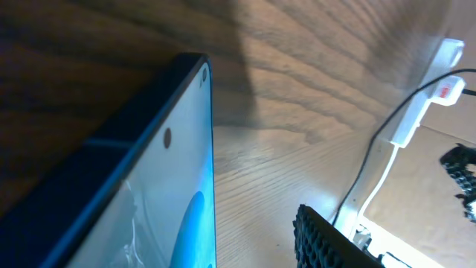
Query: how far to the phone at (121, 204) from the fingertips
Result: Approximately 2.2 in.
